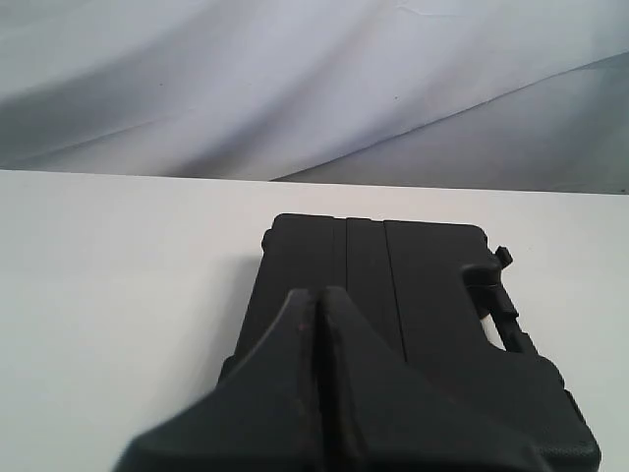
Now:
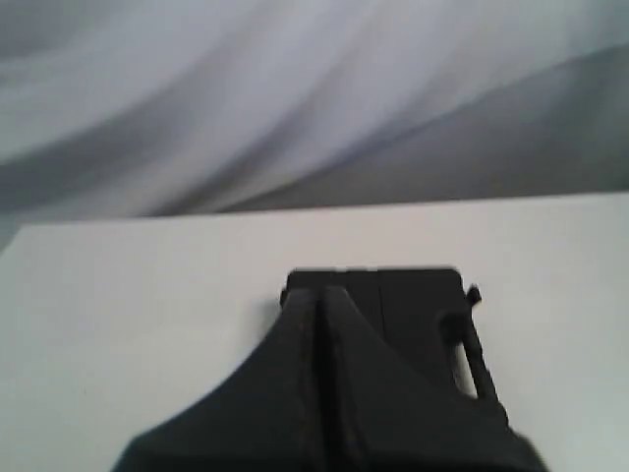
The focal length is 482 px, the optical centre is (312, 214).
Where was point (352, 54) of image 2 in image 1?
[361, 36]
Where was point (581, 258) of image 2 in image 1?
[619, 244]
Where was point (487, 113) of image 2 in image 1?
[500, 118]
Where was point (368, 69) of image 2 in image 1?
[377, 54]
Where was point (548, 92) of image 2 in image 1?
[565, 101]
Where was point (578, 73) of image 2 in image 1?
[597, 82]
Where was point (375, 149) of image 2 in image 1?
[377, 147]
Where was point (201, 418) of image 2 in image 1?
on the gripper
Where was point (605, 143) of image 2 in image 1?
[622, 164]
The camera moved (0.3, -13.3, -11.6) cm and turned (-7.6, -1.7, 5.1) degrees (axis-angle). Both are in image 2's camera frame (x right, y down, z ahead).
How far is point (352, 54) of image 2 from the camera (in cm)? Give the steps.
Match in image 1: (361, 36)
Lens distortion: small
Corrected for the turn = (361, 36) rotated by (7.6, 1.7, -5.1) degrees = (359, -46)
Parallax in y = -46 - 54 = -100 px
Pixels from centre = -46 - 214 = -260 px
Depth = (focal length * move down - pixels from centre * move ahead) / parallax = (482 * (-13.3) - (-260) * (-11.6)) / (-100) = (-6410.6 - 3016) / (-100) = -9426.6 / (-100) = 94.3 cm
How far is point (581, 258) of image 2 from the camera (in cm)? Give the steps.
Match in image 1: (619, 244)
Lens distortion: small
Corrected for the turn = (619, 244) rotated by (7.6, 1.7, -5.1) degrees = (640, 151)
Parallax in y = 151 - 258 = -107 px
Pixels from centre = 151 - 214 = -63 px
Depth = (focal length * move down - pixels from centre * move ahead) / parallax = (482 * (-13.3) - (-63) * (-11.6)) / (-107) = (-6410.6 - 730.8) / (-107) = -7141.4 / (-107) = 66.7 cm
